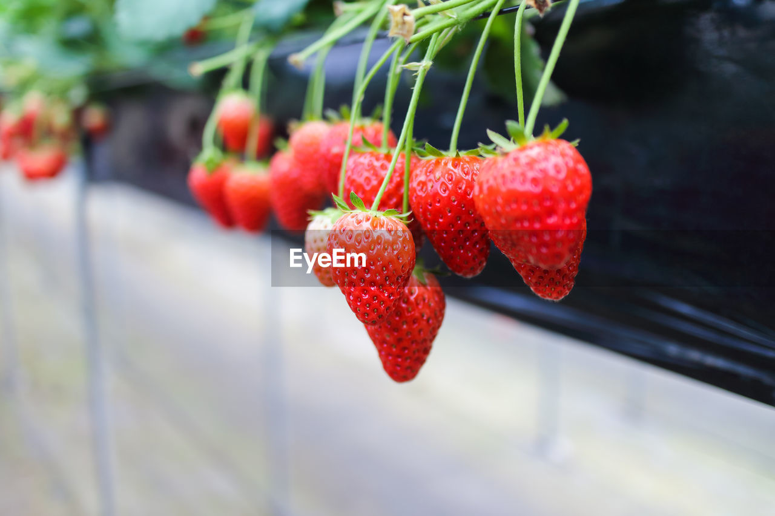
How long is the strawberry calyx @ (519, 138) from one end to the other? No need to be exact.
29 mm
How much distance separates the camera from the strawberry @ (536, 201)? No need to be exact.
275 mm
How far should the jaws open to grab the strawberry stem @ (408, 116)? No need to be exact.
2 mm
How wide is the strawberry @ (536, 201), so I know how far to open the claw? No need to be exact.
36 mm
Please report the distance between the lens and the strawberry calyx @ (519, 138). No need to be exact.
280 mm
